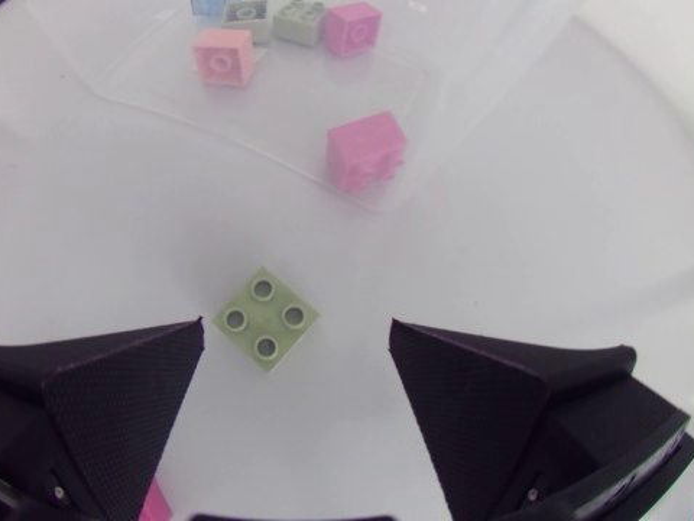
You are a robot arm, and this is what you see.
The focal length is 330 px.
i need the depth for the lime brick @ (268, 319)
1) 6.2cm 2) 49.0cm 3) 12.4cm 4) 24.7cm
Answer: 3
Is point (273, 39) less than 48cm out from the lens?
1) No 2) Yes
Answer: 2
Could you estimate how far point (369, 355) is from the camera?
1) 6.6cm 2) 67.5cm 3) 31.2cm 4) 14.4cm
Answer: 4
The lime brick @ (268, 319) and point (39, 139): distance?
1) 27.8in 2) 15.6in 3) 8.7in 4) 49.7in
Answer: 3
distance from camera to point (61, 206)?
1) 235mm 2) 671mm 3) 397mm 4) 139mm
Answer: 4
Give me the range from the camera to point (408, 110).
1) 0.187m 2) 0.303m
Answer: 1
